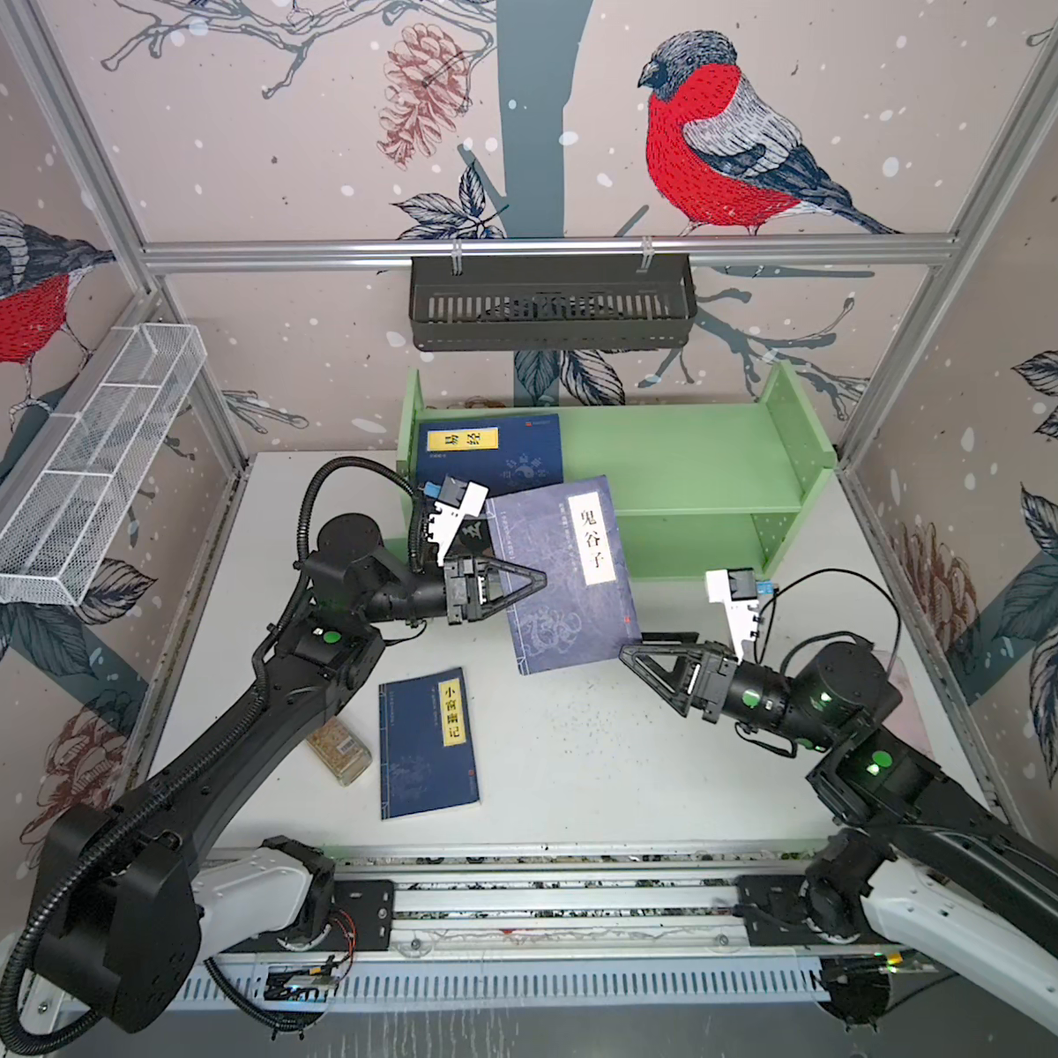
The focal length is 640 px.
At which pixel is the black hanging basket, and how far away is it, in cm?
(644, 300), 94.9 cm
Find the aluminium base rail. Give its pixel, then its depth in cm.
(479, 927), 73.9 cm
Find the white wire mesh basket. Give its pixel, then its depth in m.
(76, 507), 0.749 m
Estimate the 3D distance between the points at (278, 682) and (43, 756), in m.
0.460
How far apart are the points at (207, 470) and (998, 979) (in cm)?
125.9
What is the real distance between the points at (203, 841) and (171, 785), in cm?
4.4
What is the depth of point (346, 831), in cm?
82.3
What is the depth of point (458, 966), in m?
0.714
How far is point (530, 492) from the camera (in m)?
0.654
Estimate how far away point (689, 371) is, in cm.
114.4
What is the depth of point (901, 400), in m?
1.128
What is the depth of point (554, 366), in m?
1.140
